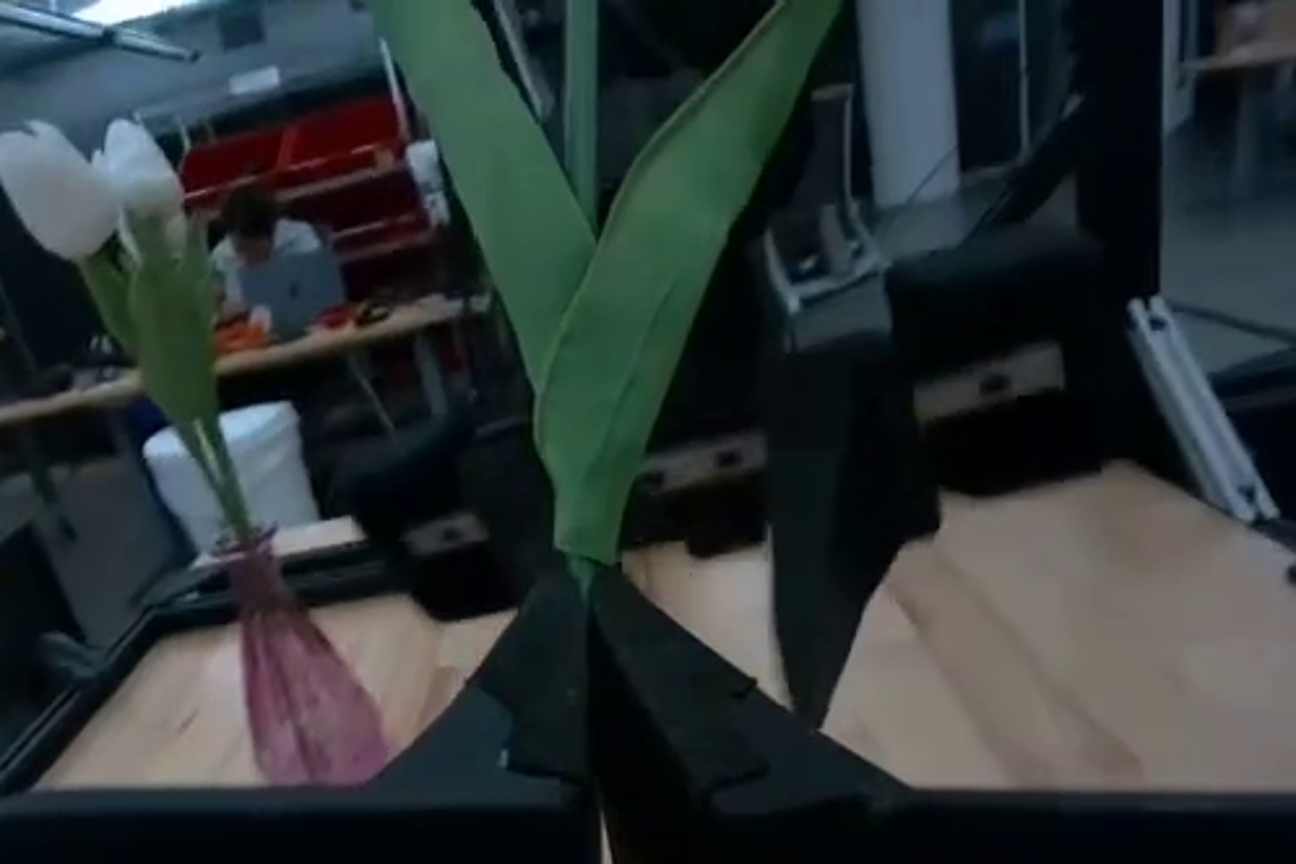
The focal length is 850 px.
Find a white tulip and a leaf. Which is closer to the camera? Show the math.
White tulip: at (63, 199), depth ~ 30.4 cm
Leaf: at (618, 342), depth ~ 11.8 cm
Compare the depths: 11.8 < 30.4
Closer: leaf
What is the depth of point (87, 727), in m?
0.568
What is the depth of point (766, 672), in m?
0.448
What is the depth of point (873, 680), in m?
0.423
